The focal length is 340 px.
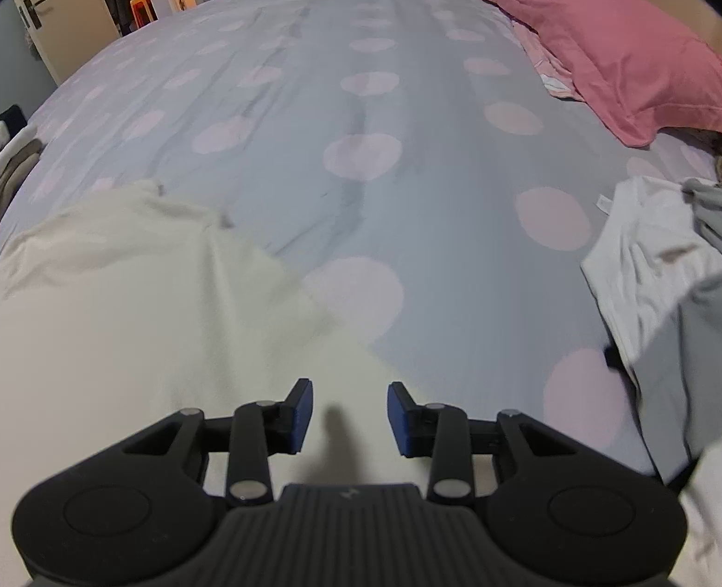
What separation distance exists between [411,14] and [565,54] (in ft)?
1.089

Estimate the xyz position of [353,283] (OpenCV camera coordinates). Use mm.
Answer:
(-5, -6, 233)

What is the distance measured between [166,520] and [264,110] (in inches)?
16.20

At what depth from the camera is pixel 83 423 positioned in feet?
0.605

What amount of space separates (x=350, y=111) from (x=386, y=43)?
0.230 metres

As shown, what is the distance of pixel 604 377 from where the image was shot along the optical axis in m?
0.188

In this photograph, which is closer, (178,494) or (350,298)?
(178,494)

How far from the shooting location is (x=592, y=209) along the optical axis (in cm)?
25.8

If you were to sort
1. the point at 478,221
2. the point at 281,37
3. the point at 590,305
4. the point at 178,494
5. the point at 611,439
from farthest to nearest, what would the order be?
the point at 281,37 → the point at 478,221 → the point at 590,305 → the point at 611,439 → the point at 178,494

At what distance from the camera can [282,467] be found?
6.98 inches

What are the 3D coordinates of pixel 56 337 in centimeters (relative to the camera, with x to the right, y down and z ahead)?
(-27.4, 3.6, 22.0)

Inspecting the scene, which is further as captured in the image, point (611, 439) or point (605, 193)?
point (605, 193)

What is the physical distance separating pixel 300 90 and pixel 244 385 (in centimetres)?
35.5

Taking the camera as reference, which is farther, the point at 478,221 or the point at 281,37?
the point at 281,37

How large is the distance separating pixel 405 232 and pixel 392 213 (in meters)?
0.020

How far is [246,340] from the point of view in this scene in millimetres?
215

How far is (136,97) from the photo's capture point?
45.0 cm

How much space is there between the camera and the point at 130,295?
0.235m

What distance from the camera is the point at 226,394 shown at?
19.7 centimetres

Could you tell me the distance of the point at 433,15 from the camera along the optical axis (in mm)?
531

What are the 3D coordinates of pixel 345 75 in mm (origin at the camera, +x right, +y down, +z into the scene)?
(-18, -284, 387)

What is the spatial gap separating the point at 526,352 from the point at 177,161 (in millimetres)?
379

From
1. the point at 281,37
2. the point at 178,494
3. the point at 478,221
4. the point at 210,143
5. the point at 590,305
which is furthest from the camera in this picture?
the point at 281,37
